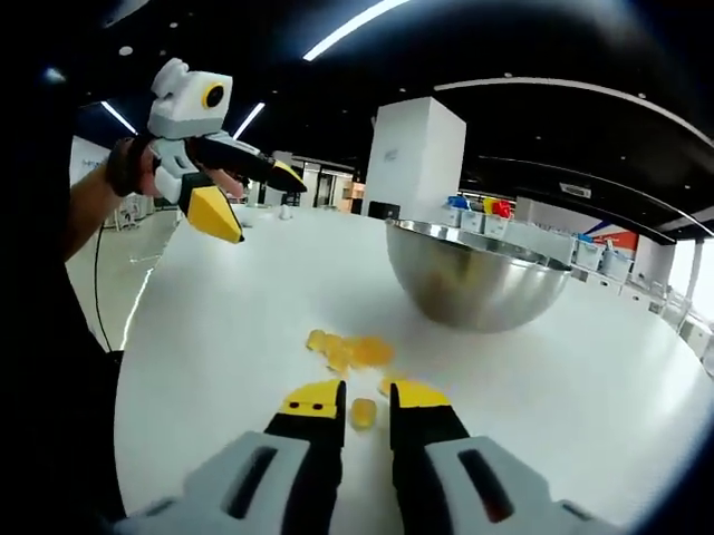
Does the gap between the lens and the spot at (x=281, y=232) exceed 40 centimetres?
yep

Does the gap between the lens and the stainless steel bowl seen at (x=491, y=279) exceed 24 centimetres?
nope

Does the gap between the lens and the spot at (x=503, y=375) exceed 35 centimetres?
nope

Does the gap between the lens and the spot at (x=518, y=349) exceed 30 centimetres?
nope

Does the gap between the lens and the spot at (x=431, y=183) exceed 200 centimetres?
yep

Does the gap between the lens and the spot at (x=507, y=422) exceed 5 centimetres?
yep

